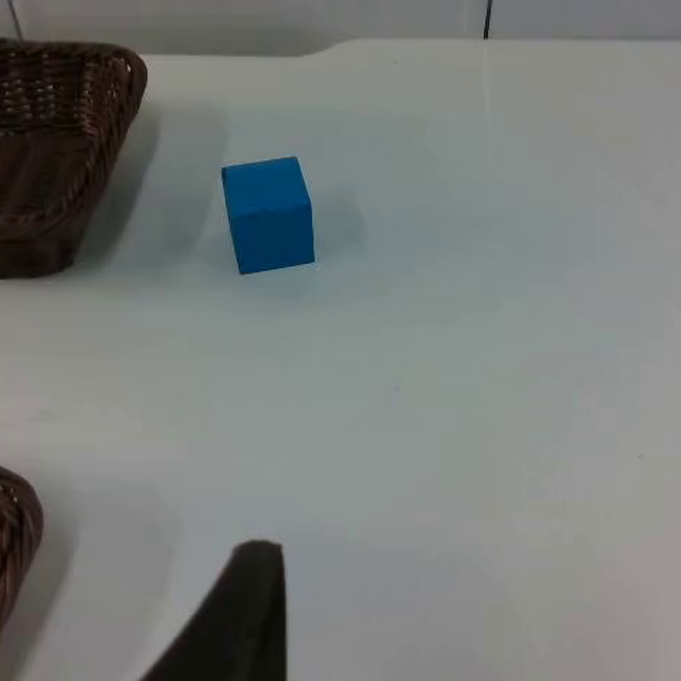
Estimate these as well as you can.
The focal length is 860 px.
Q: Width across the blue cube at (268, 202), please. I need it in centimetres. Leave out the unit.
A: 4.9
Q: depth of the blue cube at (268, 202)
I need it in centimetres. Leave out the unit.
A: 51.6
